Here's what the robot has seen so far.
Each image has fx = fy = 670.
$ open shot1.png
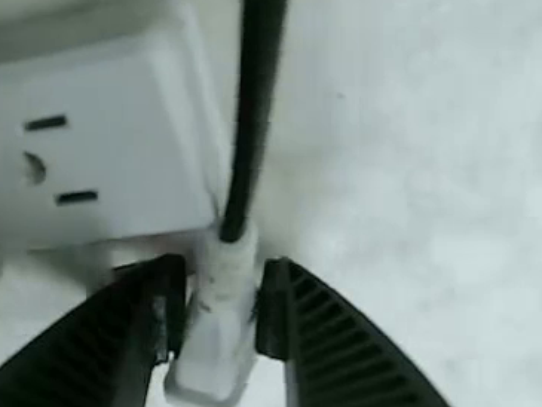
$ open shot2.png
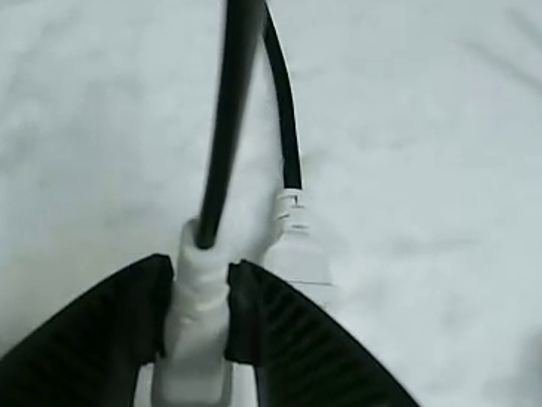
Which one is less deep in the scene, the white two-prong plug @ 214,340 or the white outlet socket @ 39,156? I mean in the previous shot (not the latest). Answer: the white outlet socket
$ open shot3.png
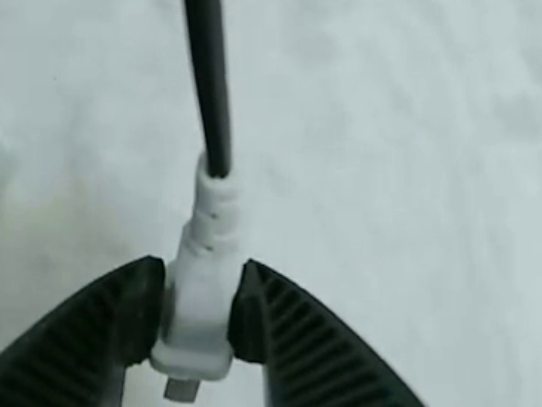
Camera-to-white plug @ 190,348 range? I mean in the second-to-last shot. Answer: 4.9 inches
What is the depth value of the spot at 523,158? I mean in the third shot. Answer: 7.1 inches
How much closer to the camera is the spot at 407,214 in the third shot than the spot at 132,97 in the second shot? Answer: 1.2 inches
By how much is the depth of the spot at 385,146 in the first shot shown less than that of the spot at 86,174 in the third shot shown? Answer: 2.6 inches
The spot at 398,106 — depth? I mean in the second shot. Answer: 9.1 inches
